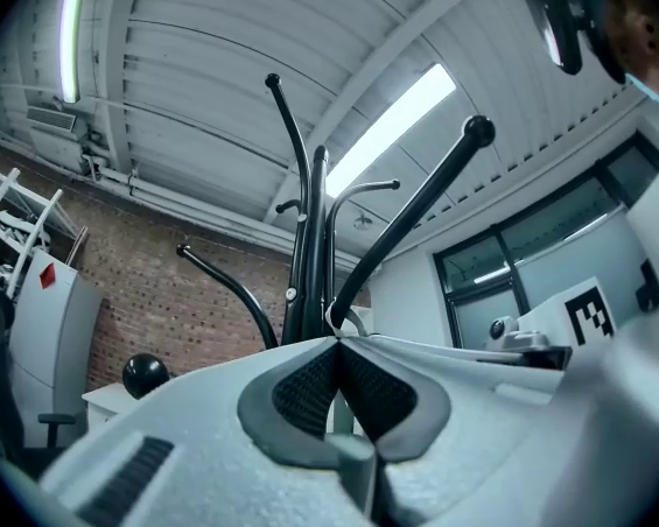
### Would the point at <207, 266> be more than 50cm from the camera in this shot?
No

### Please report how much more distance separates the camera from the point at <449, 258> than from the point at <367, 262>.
215cm

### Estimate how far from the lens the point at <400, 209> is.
201cm

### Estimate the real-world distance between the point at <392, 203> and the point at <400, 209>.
16cm

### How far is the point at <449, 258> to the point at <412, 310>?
97cm

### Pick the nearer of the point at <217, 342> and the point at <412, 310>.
The point at <217, 342>

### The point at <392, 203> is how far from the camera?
193cm

